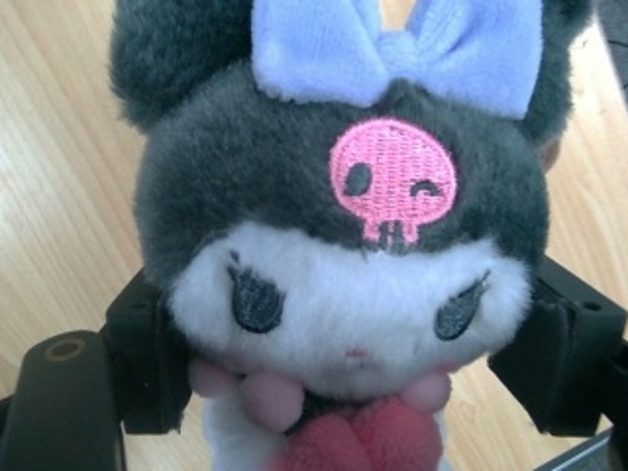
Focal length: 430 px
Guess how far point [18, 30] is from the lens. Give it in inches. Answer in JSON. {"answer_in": 10.5}
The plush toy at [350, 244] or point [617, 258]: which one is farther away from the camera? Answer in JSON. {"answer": "point [617, 258]"}
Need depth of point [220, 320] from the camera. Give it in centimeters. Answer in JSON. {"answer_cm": 6.6}
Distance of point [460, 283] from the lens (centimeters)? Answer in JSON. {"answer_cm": 6.5}
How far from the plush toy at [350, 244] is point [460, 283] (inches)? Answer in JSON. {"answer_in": 0.7}
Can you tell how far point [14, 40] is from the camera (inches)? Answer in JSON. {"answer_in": 10.5}
